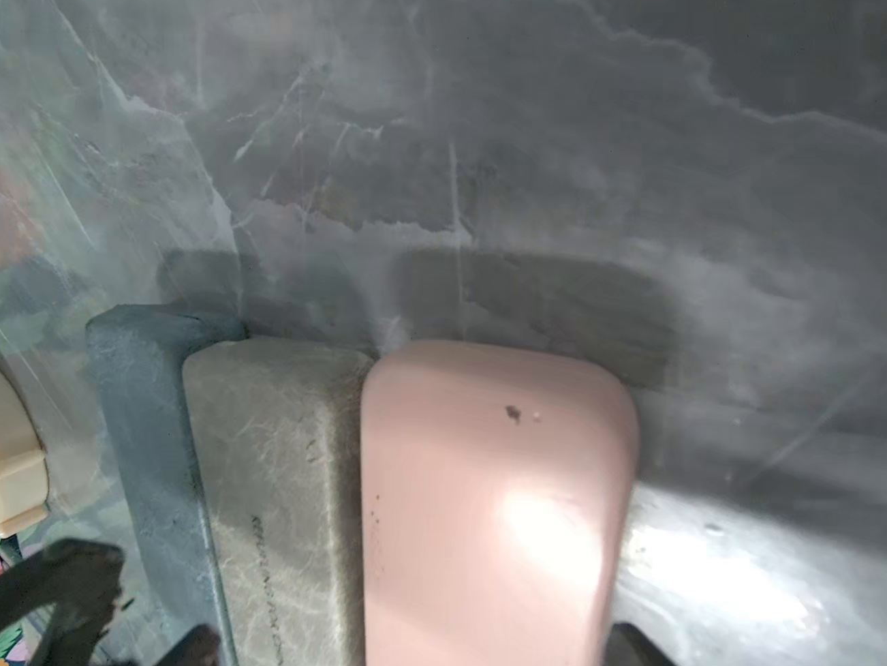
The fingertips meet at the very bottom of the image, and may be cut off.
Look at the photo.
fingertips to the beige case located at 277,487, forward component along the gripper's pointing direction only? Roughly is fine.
52 mm
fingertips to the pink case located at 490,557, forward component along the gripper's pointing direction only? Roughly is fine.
20 mm
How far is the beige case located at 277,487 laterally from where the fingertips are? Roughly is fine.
Left 37 mm
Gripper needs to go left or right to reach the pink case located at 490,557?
Right
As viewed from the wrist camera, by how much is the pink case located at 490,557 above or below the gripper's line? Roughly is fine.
Up 5 mm
